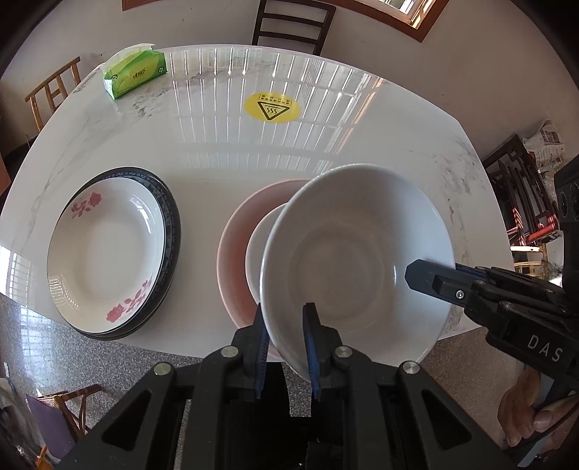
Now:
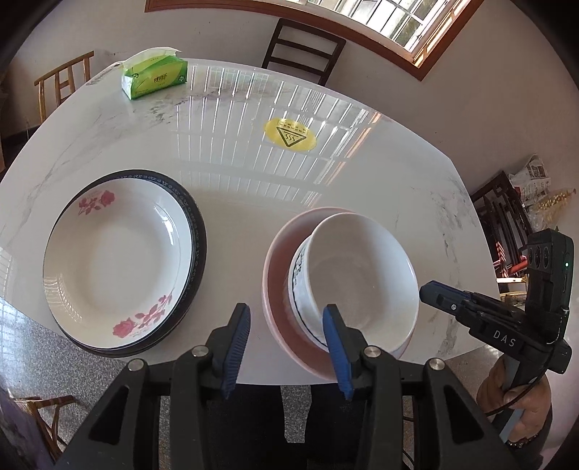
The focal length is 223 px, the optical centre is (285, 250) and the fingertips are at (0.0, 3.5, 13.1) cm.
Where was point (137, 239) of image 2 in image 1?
[123, 232]
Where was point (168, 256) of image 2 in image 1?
[148, 244]
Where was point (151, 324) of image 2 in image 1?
[135, 307]
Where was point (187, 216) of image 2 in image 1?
[163, 204]
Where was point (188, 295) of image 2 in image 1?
[166, 278]
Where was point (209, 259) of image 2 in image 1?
[186, 242]
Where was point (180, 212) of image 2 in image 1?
[154, 202]
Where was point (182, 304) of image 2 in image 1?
[162, 286]
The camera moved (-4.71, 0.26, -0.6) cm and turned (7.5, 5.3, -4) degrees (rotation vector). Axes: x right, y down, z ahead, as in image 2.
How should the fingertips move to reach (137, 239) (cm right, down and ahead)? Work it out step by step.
Match in image 1: (123, 232)
Lens distortion: too large to triangulate
Depth by eye ≈ 19.3 cm
Right of the camera ≈ -15.3 cm
Down from the camera ≈ -1.1 cm
Offset = (right, down, depth) - fingertips = (-15.3, -1.1, 19.3) - (0.0, 3.5, 13.1) = (-15.3, -4.6, 6.2) cm
Between the fingers? no
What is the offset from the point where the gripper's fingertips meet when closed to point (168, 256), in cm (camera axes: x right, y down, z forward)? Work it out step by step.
Match in image 1: (148, 244)
Lens distortion: too large to triangulate
Depth by eye ≈ 19.2 cm
Right of the camera ≈ -11.2 cm
Down from the camera ≈ 0.7 cm
Offset = (right, down, depth) - fingertips = (-11.2, 0.7, 19.2) - (0.0, 3.5, 13.1) = (-11.2, -2.8, 6.1) cm
Between the fingers? no
